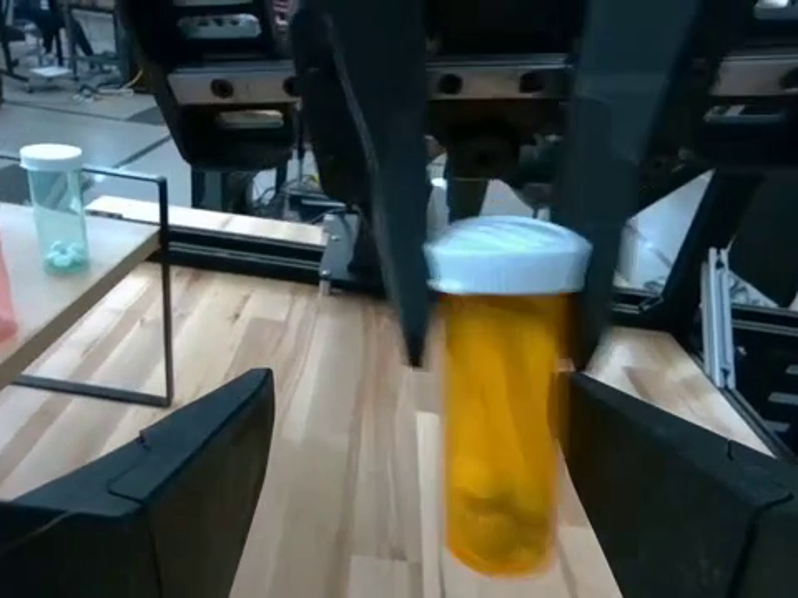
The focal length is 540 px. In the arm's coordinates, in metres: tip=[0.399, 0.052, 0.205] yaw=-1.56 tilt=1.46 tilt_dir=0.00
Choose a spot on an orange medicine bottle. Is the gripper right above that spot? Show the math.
Orange medicine bottle: at (507, 259)
Where the gripper would land: (425, 396)
Error right in the image ≈ 0.008 m
Error up in the image ≈ -0.006 m (measured parallel to the ground, though from here the point appears above the landing spot)
Image right, in the arm's axes = (cos(yaw), sin(yaw)) = (cos(-1.56), sin(-1.56)) = (0.011, -1.000)
Image up, in the arm's axes = (-sin(yaw), cos(yaw)) = (1.000, 0.011)
Move = error right × image right + error up × image up = 0.008 × (0.011, -1.000) + (-0.006) × (1.000, 0.011) = (-0.006, -0.008) m
Goal = tip + move = (0.399, 0.052) + (-0.006, -0.008) = (0.393, 0.044) m
Distance to move = √((-0.006)² + (-0.008)²) = 0.010 m
Lined up (within 0.02 m)? 0.010 < 0.02, so yes
